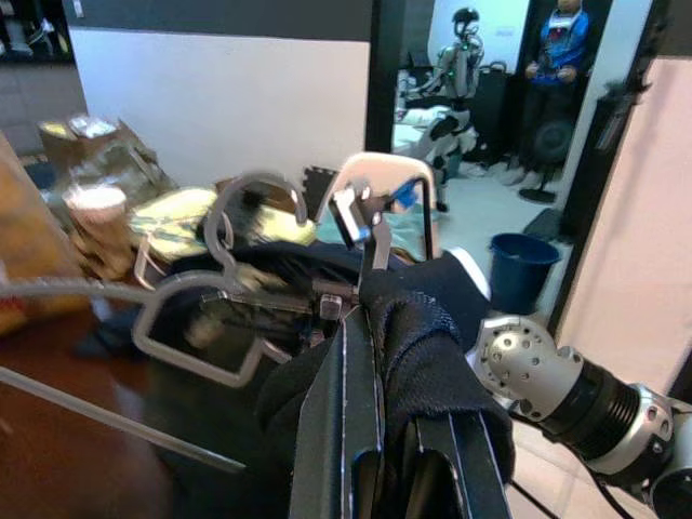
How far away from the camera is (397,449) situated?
0.225ft

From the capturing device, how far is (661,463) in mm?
282

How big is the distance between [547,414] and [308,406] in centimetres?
28.6

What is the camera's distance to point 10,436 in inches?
16.20

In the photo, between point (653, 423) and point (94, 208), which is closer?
point (653, 423)

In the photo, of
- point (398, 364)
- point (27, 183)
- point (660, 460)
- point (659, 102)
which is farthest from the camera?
point (659, 102)

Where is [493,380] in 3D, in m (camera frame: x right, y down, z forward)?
(0.108, 0.092, 0.329)

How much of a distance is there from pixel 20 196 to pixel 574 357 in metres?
0.56

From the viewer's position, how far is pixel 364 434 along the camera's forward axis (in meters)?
0.07

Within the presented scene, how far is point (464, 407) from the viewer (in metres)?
0.07

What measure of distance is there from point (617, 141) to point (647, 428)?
803mm

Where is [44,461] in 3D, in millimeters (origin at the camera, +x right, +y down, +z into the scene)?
(-274, 183, 393)

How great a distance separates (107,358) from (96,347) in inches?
1.18

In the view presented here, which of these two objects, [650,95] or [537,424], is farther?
[650,95]

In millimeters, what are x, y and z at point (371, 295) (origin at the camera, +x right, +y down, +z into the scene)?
(5, 8, 97)

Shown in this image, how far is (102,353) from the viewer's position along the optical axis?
1.682ft

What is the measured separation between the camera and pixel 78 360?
0.50 m

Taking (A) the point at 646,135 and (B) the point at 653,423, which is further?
(A) the point at 646,135

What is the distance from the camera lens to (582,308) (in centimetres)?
101.2

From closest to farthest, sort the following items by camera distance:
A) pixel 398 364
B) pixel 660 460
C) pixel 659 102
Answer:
pixel 398 364 → pixel 660 460 → pixel 659 102

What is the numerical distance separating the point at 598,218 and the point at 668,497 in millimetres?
800

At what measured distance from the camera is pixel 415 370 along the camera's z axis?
0.238 feet

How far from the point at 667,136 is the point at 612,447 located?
0.85 meters
